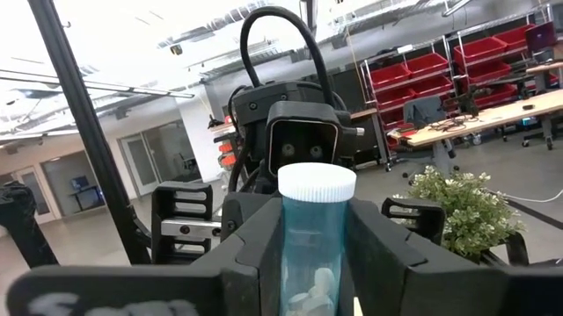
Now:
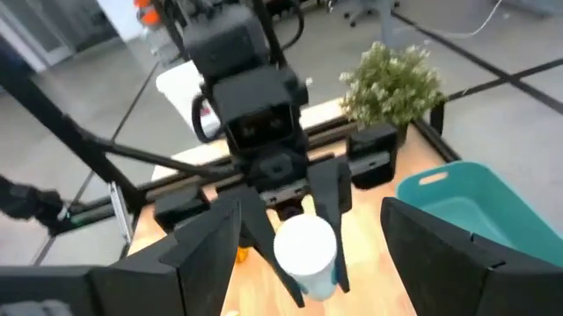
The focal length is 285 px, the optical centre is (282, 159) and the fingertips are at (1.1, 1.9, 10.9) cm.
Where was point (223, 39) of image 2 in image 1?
[267, 90]
